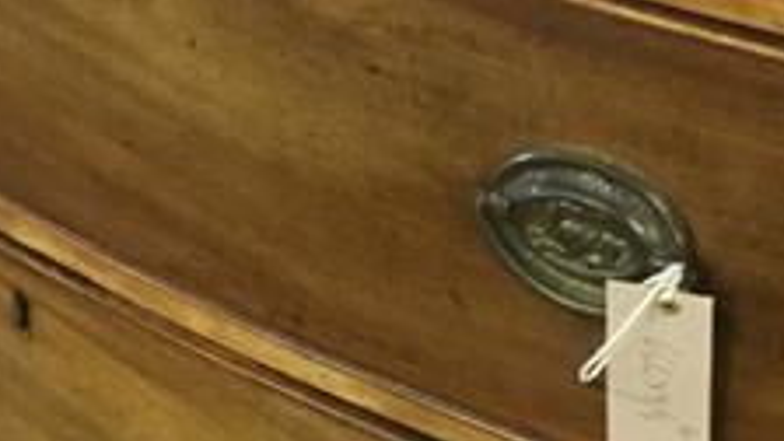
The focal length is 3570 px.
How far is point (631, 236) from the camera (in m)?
1.39
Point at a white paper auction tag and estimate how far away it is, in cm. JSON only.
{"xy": [659, 376], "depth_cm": 141.3}
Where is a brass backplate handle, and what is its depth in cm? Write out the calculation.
Location: (579, 225)
Edge pixels: (477, 201), (694, 253)
Span in the image = √((694 − 477)² + (253 − 201)²) = 223 px
Actual span ≈ 8.8 cm
Depth = focal length × actual span / span in the image = 3570 × 8.8 / 223 = 140.9 cm
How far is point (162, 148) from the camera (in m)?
1.54
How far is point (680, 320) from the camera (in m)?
1.39
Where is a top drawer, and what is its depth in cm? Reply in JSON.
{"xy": [404, 120], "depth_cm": 142.9}
